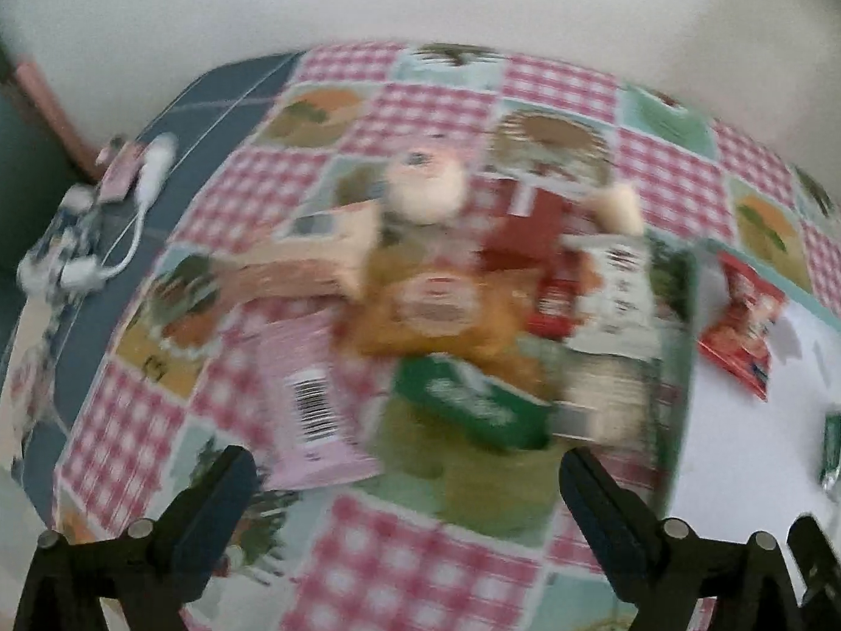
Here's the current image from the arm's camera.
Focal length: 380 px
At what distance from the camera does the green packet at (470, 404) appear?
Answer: Looks like 168 mm.
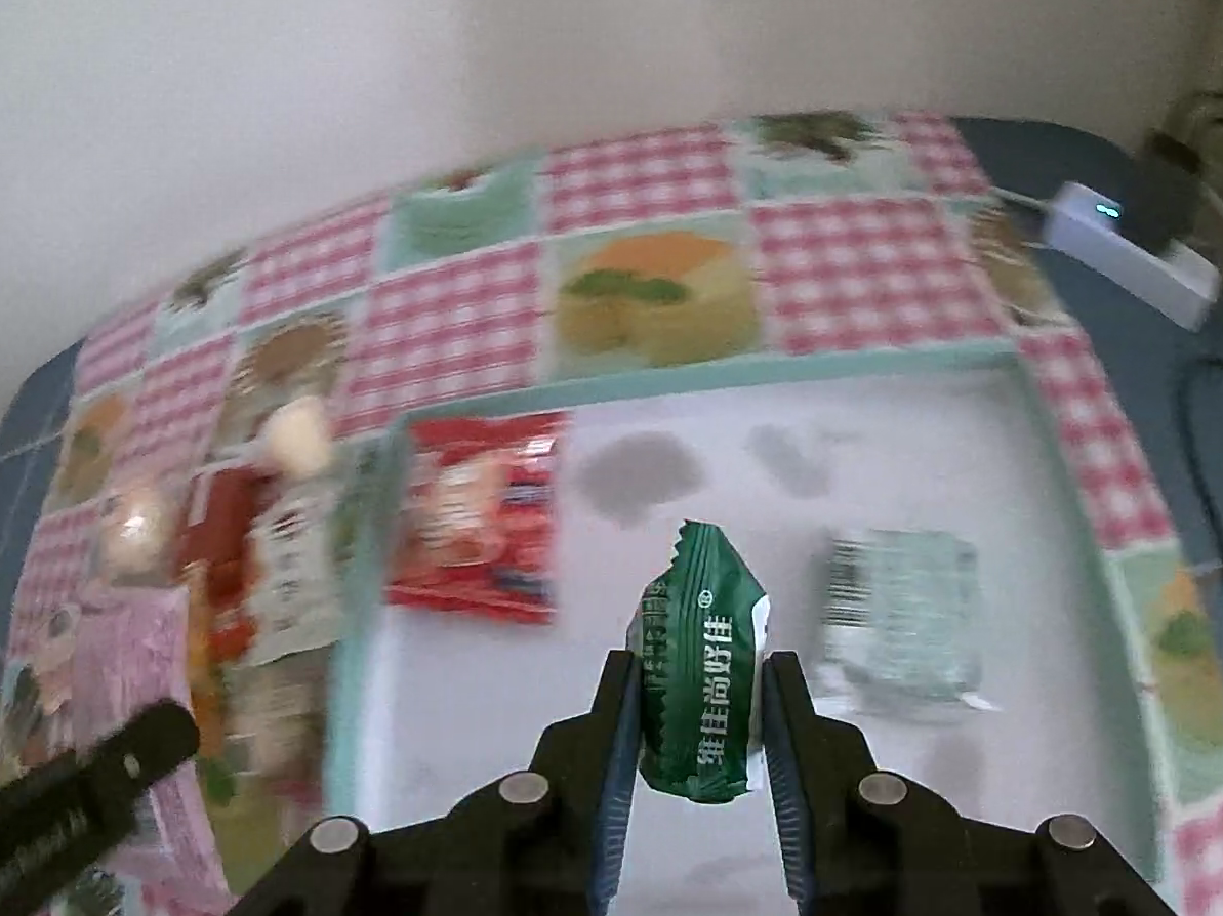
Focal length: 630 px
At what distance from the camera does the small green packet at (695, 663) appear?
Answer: Looks like 107 mm.
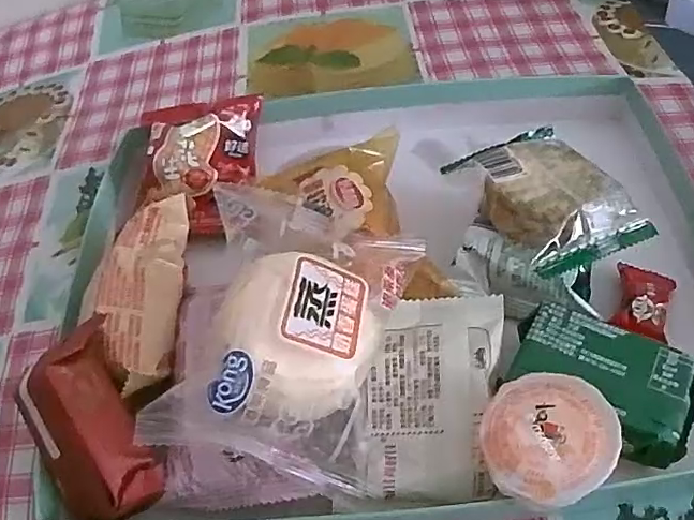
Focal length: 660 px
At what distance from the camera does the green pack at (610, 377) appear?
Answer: Looks like 240 mm.
